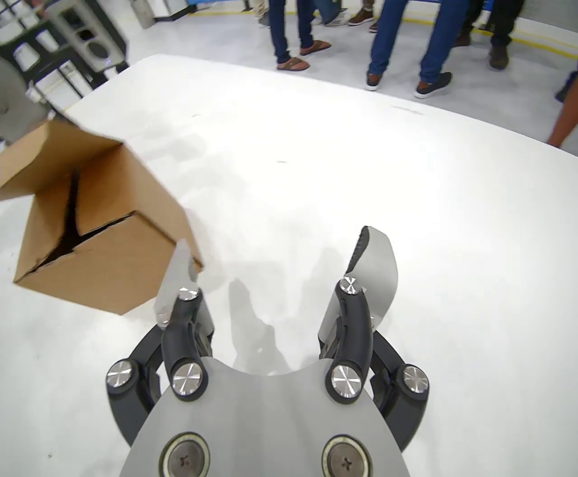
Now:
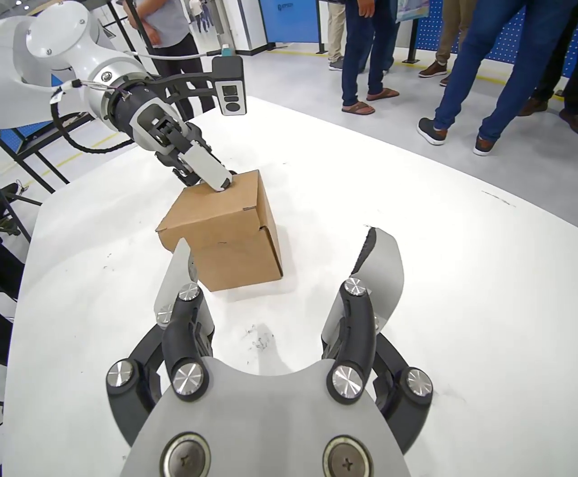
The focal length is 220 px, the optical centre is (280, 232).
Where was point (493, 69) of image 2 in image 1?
[419, 10]
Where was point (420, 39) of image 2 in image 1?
out of view
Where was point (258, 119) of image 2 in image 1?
[163, 75]
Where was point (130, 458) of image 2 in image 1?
on the gripper
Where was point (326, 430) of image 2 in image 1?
on the gripper
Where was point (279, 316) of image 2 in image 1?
hidden
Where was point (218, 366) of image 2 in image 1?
on the gripper
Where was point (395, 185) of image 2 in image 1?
[306, 115]
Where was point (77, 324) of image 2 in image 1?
out of view
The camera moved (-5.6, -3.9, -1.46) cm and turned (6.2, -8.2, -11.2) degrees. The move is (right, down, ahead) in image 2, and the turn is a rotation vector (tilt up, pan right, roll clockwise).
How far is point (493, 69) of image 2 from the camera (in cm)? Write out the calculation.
Match in image 1: (419, 10)
Lens distortion: too large to triangulate
Depth by eye ≈ 169.4 cm
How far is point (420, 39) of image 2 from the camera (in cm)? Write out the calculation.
Match in image 1: out of view, so can't triangulate
Depth by eye ≈ 208.9 cm
